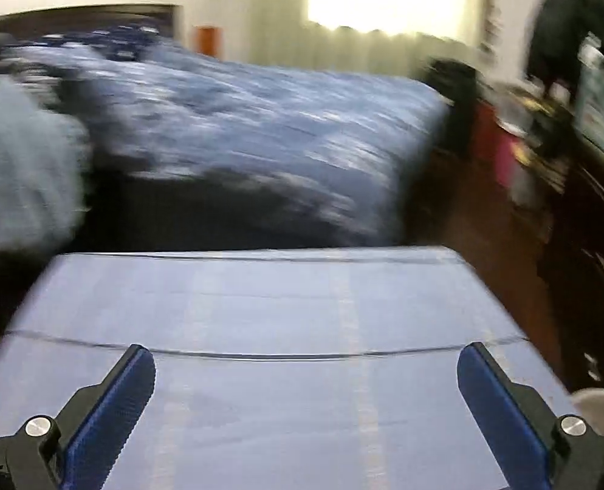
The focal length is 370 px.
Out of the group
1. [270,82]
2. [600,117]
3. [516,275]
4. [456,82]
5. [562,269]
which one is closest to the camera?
[600,117]

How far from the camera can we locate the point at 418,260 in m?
0.496

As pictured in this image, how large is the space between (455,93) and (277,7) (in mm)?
1746

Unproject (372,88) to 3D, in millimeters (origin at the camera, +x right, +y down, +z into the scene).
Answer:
(292, -652, 1437)

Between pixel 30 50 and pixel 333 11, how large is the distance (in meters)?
2.687

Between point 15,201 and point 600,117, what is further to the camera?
point 600,117

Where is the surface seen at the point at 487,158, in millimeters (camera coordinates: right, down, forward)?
(1411, -660, 2540)

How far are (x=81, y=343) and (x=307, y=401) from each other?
22.8 centimetres

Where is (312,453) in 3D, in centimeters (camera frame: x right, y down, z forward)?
(0.8, 15.7, 25.0)

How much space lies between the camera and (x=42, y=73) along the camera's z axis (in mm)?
653

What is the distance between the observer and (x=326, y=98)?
3.684ft

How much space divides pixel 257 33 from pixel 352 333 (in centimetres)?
338.3

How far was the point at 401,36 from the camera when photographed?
260.7cm

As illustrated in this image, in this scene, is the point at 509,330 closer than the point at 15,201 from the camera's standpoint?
Yes

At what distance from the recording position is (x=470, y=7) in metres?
2.266

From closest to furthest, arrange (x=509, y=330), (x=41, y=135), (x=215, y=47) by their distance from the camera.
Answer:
(x=509, y=330), (x=41, y=135), (x=215, y=47)

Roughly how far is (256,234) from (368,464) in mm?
446

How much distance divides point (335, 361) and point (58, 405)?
0.257m

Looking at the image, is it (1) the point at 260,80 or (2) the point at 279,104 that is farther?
(1) the point at 260,80

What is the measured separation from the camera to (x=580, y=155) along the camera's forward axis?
3.522 feet

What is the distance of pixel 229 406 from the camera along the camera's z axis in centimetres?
28.3

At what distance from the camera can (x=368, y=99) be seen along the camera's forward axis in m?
1.120

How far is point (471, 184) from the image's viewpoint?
225.9 centimetres
